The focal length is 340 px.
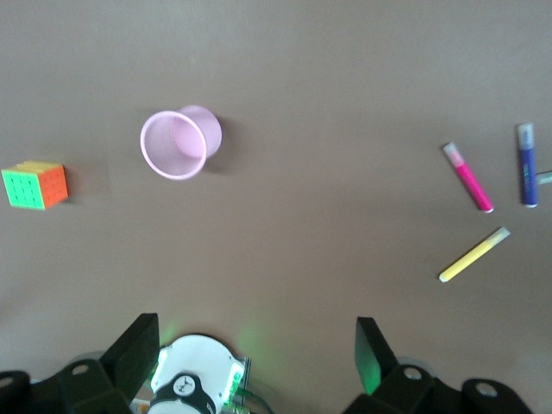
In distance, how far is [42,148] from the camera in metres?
0.559

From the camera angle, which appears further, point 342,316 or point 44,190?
point 342,316

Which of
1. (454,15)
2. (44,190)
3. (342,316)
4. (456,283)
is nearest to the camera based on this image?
(454,15)

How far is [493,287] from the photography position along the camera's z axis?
1.907ft

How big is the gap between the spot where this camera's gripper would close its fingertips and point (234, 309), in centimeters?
51.4

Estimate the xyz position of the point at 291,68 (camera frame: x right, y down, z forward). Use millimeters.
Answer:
(19, -202, 474)

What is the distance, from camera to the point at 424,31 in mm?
439

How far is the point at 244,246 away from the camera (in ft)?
1.956

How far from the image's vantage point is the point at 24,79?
51.6 centimetres

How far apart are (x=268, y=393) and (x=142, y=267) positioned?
0.395m

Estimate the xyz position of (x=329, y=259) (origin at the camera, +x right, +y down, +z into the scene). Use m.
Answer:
(0.091, 0.085, 0.590)

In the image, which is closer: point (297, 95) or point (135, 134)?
point (297, 95)

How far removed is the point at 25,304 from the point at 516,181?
0.955 meters

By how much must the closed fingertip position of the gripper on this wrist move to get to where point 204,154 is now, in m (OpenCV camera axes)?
(-0.086, -0.135, 0.273)

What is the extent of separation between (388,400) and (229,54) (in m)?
0.483

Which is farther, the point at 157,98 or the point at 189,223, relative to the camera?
the point at 189,223

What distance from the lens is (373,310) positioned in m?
0.624

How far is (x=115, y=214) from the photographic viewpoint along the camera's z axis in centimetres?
59.7

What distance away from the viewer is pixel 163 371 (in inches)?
26.83

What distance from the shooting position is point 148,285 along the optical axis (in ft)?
2.141

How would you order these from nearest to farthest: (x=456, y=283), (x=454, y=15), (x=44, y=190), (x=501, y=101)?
(x=454, y=15) < (x=501, y=101) < (x=44, y=190) < (x=456, y=283)

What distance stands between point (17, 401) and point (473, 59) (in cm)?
55.2

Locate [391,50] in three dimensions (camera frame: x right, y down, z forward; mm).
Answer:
(154, -218, 453)

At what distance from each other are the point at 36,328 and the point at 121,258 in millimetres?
306

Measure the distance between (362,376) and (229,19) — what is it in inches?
18.55

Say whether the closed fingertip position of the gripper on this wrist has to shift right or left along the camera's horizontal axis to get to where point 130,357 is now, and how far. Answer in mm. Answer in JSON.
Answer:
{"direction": "left", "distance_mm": 44}

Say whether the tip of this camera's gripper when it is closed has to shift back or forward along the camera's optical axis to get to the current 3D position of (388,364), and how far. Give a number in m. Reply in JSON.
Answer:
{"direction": "back", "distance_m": 0.050}
